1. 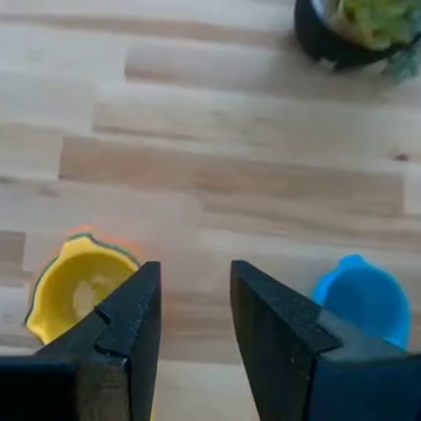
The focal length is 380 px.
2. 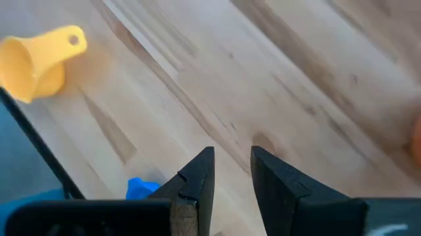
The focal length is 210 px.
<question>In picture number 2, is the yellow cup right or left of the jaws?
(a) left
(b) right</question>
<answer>(a)</answer>
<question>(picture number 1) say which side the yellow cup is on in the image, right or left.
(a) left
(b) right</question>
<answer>(a)</answer>
